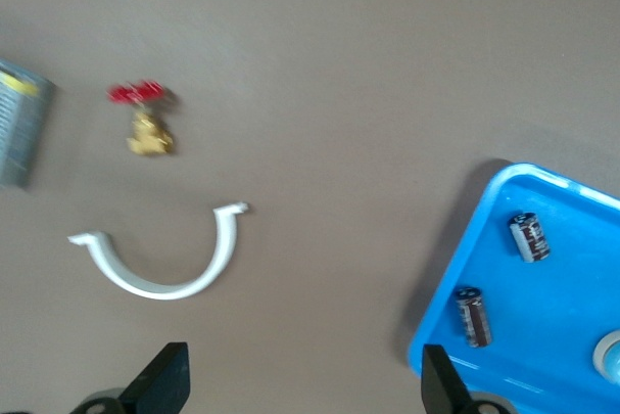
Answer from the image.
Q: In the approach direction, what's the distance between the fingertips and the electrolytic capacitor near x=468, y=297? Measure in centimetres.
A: 26.2 centimetres more.
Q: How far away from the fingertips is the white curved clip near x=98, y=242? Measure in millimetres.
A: 380 millimetres, roughly.
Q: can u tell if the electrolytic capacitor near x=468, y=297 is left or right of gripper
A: Right, that's it.
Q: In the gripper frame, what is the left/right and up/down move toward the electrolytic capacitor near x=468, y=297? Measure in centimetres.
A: Move the gripper 16.0 centimetres to the right and 5.0 centimetres down.
